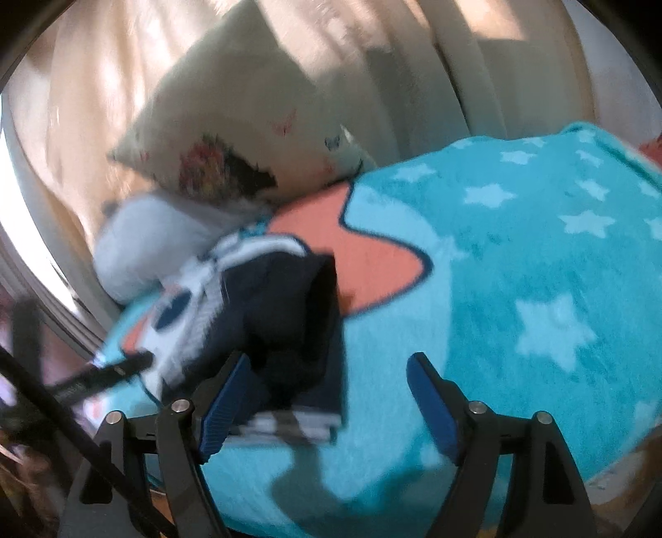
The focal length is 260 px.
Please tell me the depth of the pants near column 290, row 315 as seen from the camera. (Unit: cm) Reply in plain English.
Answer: 14.0 centimetres or so.
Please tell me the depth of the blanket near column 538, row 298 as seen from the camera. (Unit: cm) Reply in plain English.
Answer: 12.3 centimetres or so.
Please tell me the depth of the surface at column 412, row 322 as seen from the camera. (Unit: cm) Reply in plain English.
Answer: 16.0 centimetres or so.
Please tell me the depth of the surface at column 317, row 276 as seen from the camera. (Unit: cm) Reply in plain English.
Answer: 16.0 centimetres or so.
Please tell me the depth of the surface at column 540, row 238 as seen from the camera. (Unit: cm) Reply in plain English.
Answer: 14.8 centimetres or so.
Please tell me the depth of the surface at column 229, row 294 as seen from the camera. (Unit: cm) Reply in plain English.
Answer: 17.3 centimetres or so.
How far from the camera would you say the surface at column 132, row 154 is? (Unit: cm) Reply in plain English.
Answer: Roughly 28.4 centimetres.
